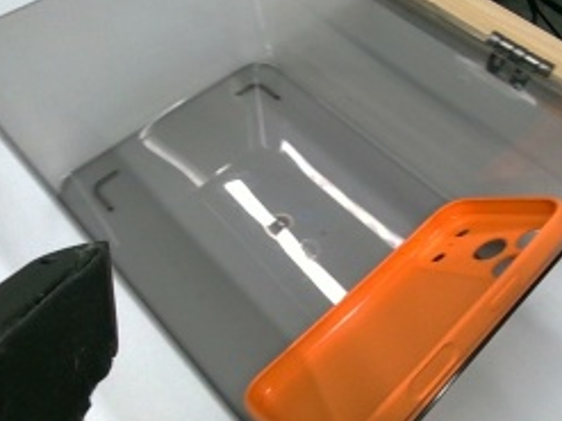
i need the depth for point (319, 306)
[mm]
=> That's 247mm.
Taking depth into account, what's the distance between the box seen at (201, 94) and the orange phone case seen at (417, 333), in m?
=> They're about 0.210m apart.
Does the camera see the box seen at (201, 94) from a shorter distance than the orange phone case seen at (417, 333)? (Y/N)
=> N.
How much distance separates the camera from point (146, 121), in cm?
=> It's about 31.7cm away.
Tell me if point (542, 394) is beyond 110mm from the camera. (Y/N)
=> Y.
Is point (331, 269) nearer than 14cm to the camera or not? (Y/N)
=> N.
